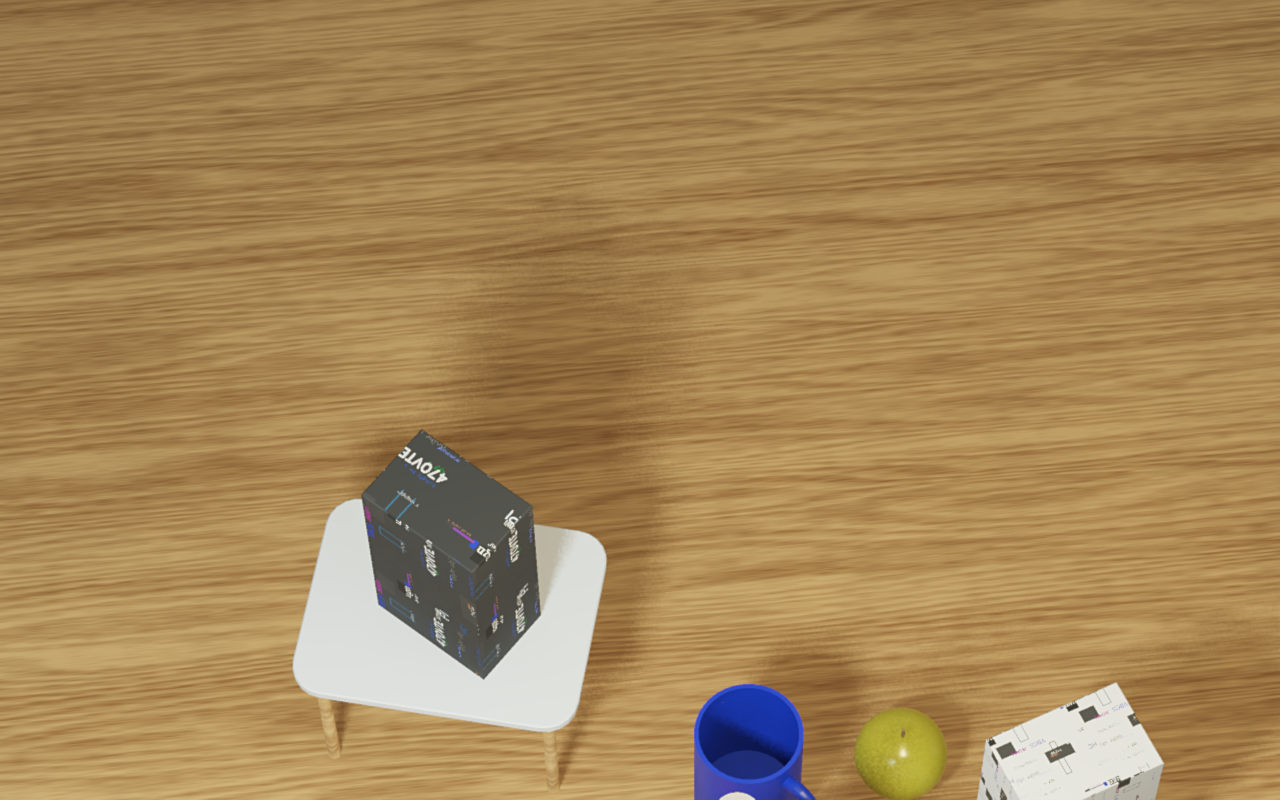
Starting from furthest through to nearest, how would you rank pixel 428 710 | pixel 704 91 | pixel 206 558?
pixel 704 91
pixel 206 558
pixel 428 710

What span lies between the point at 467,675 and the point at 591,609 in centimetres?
9.7

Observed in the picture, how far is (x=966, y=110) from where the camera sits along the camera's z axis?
307.3 cm

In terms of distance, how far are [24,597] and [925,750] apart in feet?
2.180

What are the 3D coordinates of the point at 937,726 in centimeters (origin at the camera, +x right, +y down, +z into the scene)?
(20.8, 22.8, 276.7)

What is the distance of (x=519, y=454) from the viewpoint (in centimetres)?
292.7

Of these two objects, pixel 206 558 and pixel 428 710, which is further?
pixel 206 558

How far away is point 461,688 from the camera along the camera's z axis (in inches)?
105.82

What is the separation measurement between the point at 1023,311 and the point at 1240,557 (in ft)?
0.839

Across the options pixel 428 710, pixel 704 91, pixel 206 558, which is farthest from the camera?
pixel 704 91

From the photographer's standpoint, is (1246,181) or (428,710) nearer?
(428,710)

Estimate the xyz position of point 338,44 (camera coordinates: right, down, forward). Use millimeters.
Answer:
(-237, -279, 3111)

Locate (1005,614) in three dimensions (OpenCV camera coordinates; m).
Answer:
(0.263, 0.155, 2.857)

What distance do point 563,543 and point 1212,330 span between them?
1.822ft

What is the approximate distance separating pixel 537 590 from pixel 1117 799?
0.412 metres

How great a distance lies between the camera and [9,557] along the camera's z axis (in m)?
2.890

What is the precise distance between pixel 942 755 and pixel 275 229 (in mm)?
675

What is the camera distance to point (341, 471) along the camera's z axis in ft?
9.587

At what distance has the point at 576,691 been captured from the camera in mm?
2686

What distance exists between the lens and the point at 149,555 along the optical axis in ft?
9.481

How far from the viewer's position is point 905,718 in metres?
2.754

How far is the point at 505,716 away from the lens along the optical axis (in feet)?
8.783
